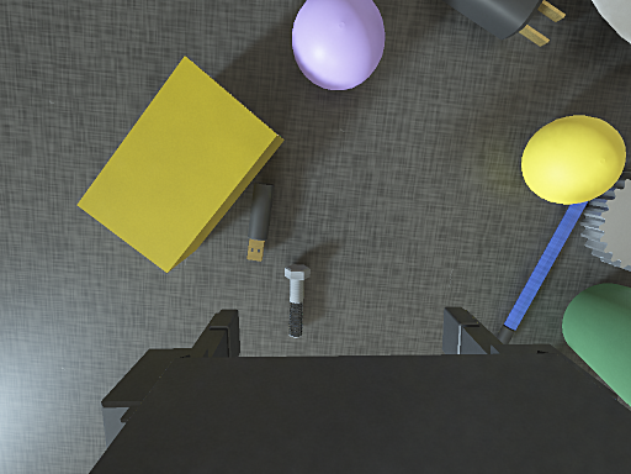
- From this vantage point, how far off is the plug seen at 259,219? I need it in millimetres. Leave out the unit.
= 202
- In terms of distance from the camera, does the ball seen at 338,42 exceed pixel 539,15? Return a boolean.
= false
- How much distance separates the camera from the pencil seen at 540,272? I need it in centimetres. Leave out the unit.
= 21.6
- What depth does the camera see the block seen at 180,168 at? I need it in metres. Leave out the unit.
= 0.165
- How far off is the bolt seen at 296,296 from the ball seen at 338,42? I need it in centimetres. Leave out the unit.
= 12.8
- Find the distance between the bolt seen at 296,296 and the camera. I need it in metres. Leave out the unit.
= 0.214
